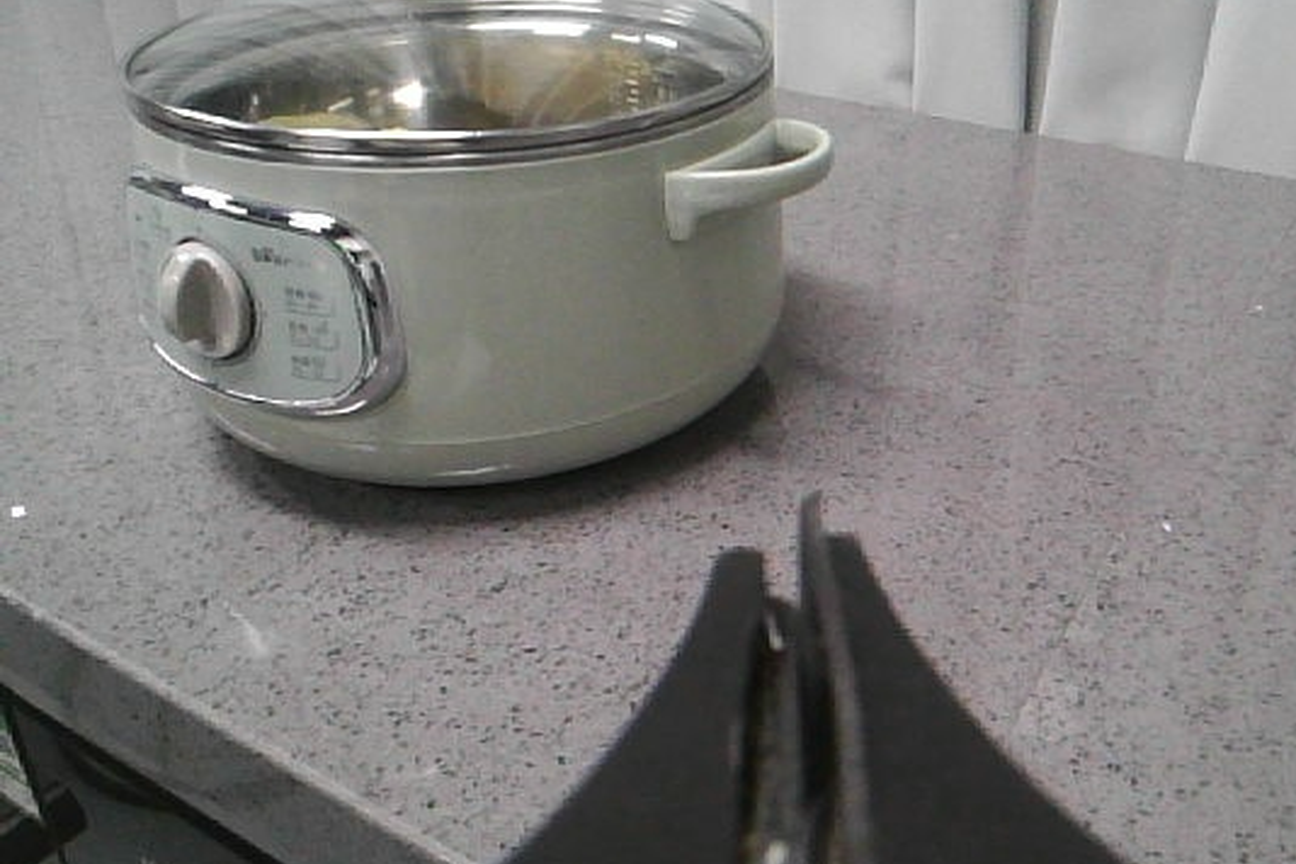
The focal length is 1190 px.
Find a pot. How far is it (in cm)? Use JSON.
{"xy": [462, 190], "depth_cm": 36.5}
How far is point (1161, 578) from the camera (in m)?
0.40
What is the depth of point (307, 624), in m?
0.38
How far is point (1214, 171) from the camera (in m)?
0.76
